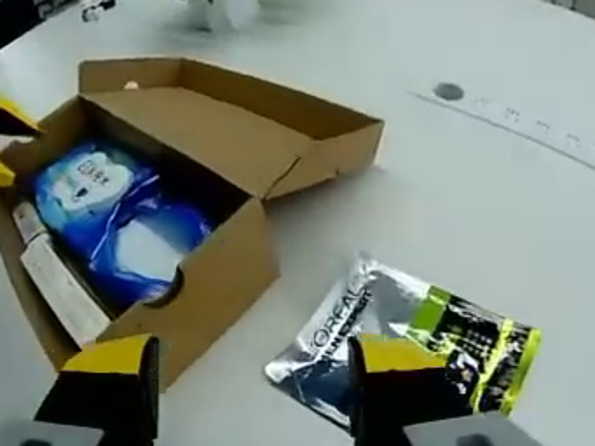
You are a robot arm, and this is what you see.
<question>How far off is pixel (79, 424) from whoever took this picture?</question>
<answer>0.061 m</answer>
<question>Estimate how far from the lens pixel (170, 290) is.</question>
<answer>0.191 m</answer>
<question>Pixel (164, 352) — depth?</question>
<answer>0.211 m</answer>
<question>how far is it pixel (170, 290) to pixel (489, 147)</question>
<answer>0.333 m</answer>
